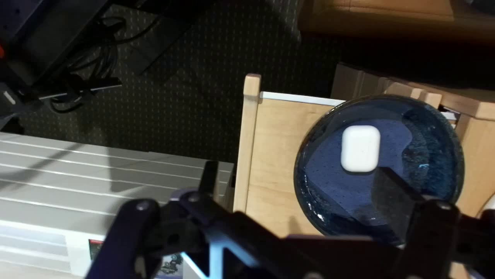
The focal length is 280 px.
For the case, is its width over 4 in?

Nope

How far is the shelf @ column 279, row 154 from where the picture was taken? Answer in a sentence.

In this image, the depth of the shelf is roughly 16 in.

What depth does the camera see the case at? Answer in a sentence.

The distance from the camera to the case is 14 in.

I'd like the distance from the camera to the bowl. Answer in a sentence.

The distance between the lens and the bowl is 15 in.

